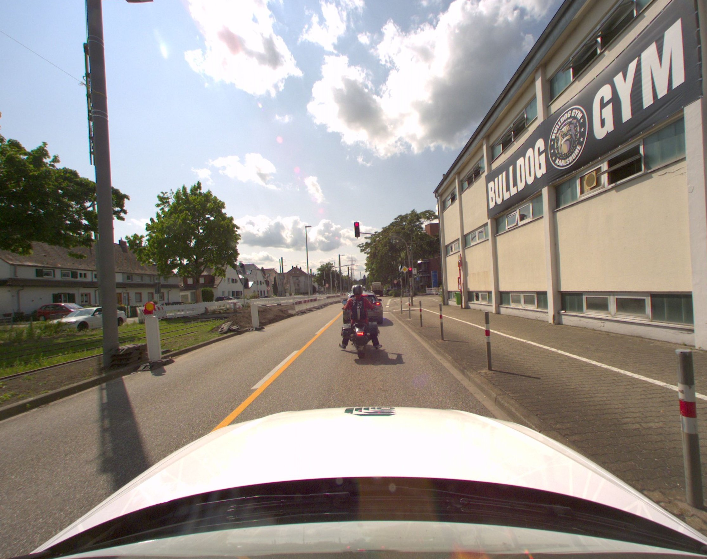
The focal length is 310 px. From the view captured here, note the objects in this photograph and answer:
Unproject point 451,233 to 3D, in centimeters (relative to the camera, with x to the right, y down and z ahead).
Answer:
(655, -296, 2022)

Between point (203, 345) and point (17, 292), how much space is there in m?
34.0

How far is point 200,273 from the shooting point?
30481 mm

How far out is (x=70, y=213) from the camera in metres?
17.0

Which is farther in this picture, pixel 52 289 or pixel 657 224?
pixel 52 289

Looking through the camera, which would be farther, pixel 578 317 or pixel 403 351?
pixel 578 317

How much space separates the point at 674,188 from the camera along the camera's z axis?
5.59 m

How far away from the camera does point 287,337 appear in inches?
419

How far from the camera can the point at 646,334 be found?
623cm

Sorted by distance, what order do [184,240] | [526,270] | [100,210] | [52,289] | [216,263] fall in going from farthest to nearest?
1. [52,289]
2. [216,263]
3. [184,240]
4. [526,270]
5. [100,210]

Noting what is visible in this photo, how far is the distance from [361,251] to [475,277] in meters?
60.5

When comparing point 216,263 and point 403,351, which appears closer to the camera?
point 403,351

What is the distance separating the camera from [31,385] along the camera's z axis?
6.08 meters

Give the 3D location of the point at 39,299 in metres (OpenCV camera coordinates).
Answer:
(-31.82, 2.11, 32.48)

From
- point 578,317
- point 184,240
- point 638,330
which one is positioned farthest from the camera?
point 184,240

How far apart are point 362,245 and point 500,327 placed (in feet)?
227

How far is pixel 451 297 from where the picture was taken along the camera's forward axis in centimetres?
2138

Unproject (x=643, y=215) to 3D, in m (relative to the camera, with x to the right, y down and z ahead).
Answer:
(6.09, -1.32, 6.24)

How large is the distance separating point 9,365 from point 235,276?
64519 millimetres

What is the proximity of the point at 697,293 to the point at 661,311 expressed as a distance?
98 cm

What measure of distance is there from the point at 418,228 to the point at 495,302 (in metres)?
45.3

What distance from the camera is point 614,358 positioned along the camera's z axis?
498 centimetres

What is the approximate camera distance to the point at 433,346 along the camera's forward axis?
300 inches
